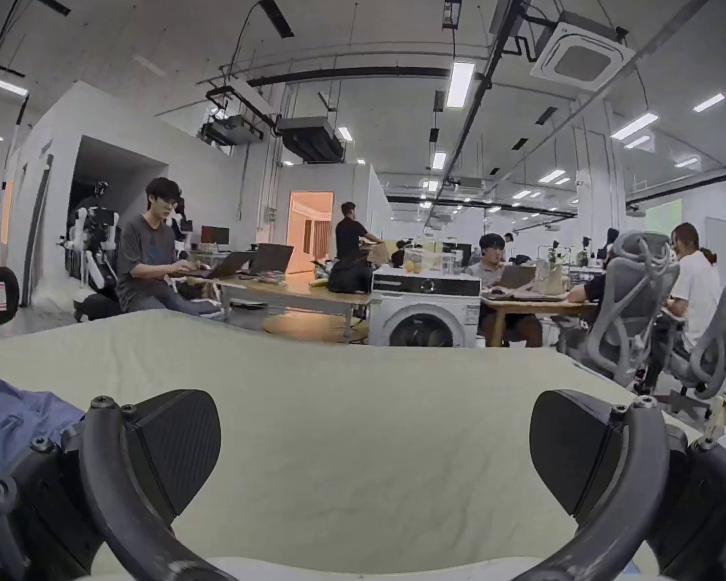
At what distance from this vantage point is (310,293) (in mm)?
1350

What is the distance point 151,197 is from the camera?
1.332 metres

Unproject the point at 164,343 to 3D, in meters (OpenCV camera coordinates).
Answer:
(-0.717, 0.210, 0.844)

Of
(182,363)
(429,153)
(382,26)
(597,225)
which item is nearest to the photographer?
(182,363)

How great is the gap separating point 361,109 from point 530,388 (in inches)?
309.27

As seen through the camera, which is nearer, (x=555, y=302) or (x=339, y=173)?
(x=555, y=302)

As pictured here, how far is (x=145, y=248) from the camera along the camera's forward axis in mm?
1338

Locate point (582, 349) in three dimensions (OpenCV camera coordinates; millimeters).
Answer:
(1172, 354, 1180)

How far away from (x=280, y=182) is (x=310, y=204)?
924 millimetres

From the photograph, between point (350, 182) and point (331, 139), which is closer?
point (331, 139)

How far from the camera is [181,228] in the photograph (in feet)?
10.880

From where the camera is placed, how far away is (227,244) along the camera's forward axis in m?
5.520

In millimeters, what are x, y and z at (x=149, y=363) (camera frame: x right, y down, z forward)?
(-636, 237, 664)

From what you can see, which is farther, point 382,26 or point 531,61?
point 382,26

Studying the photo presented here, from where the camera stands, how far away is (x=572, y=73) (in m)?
1.939

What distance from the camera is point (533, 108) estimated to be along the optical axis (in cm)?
528.5

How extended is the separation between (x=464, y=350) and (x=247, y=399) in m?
0.882

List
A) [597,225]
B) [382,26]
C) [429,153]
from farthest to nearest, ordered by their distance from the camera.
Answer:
[429,153], [597,225], [382,26]

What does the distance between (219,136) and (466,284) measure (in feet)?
20.274

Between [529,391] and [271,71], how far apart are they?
22.164ft

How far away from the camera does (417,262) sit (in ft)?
5.160

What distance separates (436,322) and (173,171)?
5.280 metres

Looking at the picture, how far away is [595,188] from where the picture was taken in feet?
14.928
